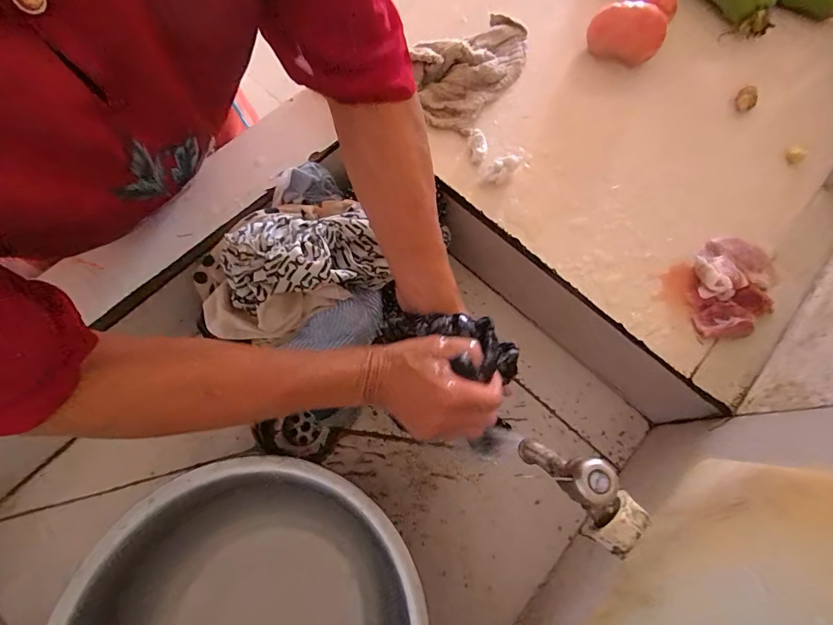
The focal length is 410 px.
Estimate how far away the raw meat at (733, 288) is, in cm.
44.5
